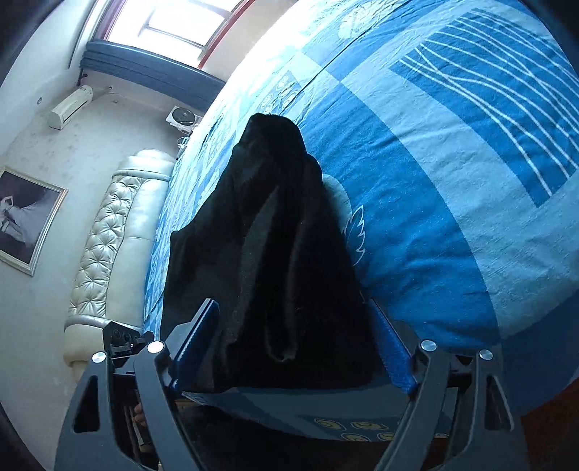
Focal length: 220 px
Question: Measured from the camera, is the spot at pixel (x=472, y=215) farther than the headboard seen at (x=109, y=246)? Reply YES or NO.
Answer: NO.

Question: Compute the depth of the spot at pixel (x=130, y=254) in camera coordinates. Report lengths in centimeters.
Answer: 115.6 cm.

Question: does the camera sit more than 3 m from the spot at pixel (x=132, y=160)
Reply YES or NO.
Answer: NO.

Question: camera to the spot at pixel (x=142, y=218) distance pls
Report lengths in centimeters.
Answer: 131.8 cm.

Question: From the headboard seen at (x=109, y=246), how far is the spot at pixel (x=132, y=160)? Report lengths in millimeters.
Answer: 864 mm.

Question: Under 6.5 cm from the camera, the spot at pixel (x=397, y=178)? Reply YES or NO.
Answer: NO.

